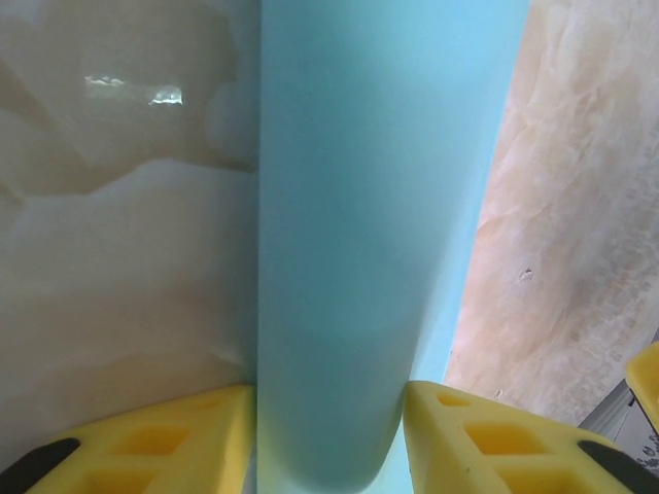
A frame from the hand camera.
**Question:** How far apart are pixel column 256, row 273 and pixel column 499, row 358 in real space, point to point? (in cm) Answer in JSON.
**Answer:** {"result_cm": 14.7}

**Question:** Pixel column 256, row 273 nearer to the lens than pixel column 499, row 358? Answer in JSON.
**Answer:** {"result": true}

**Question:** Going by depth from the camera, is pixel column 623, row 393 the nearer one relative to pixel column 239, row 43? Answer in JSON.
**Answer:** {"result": false}

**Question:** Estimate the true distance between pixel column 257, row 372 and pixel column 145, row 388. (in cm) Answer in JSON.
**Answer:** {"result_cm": 2.3}

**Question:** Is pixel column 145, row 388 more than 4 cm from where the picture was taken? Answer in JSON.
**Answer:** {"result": true}

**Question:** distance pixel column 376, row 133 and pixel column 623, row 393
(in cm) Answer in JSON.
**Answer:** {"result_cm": 61.7}

